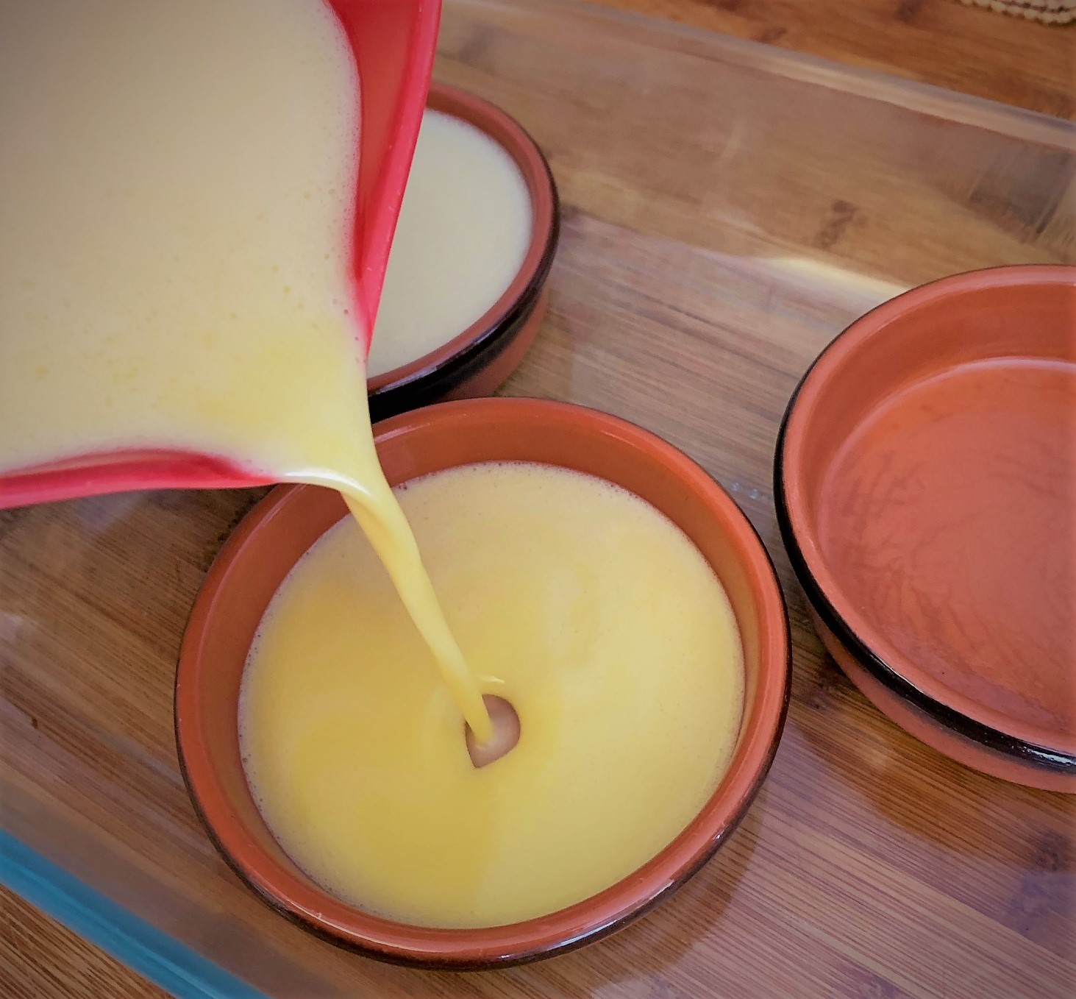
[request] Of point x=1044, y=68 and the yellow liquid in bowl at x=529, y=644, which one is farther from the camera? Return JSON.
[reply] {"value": "point x=1044, y=68"}
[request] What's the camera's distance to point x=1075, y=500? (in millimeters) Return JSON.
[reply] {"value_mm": 326}
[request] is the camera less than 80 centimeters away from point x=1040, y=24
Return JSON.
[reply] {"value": true}
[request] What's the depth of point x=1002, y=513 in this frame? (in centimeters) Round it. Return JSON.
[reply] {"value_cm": 32}
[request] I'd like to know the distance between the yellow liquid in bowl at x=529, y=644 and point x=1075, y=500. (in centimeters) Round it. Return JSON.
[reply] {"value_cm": 12}
